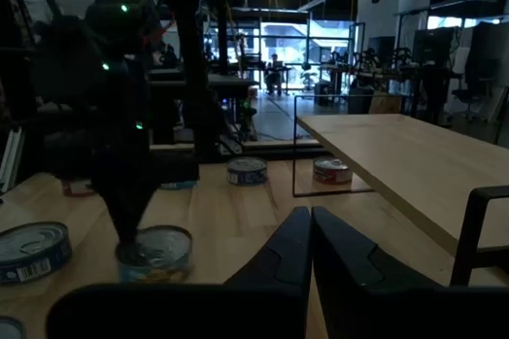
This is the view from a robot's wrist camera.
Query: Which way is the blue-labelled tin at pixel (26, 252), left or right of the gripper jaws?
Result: left
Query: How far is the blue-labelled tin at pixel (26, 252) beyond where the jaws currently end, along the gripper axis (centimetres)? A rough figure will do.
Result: 20 cm
